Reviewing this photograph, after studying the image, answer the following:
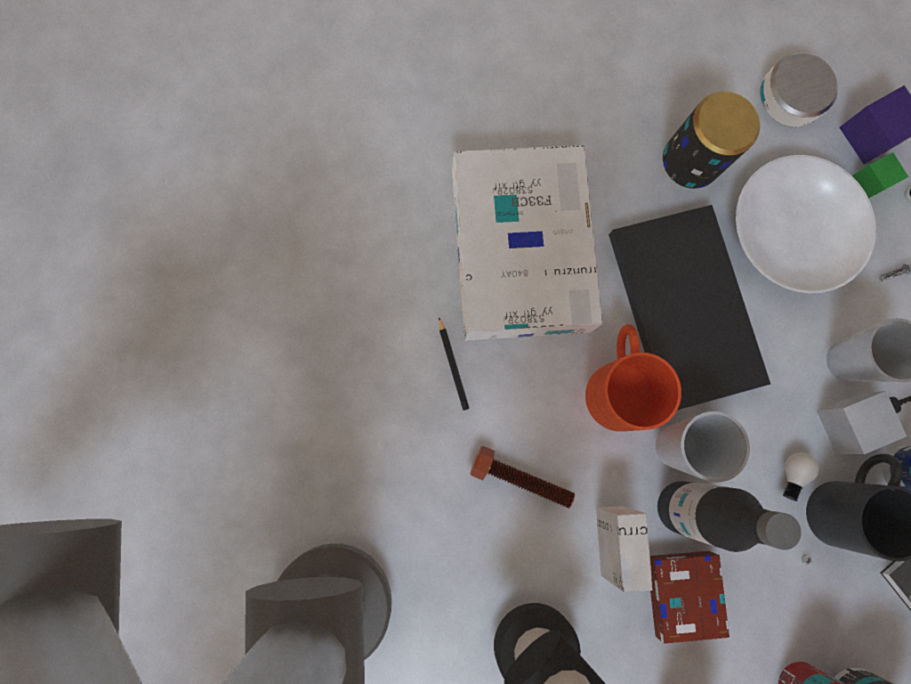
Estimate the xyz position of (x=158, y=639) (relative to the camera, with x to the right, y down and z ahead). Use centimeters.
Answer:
(-32.3, 32.4, 77.1)

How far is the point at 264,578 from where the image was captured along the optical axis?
2.576 ft

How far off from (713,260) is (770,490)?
0.276 m

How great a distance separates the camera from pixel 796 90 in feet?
2.828

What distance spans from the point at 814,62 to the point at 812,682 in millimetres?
712

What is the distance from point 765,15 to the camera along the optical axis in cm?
91.4

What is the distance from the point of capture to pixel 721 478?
0.714m

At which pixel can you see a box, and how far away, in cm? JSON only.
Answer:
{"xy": [689, 304], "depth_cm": 83.0}

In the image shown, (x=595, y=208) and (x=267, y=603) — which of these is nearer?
(x=267, y=603)

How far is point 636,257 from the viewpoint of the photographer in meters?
0.835

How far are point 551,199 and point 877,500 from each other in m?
0.501

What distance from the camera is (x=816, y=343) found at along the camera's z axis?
853 millimetres

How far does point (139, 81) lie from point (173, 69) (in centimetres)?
4.3

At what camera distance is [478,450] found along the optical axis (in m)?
0.816

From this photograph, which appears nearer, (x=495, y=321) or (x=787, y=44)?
(x=495, y=321)

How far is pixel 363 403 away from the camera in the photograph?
2.684 ft

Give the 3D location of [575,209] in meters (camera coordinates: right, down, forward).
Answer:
(0.135, -0.149, 0.801)

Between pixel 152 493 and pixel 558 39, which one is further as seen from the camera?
pixel 558 39

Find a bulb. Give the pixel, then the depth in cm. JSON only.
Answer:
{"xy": [799, 474], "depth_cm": 79.9}
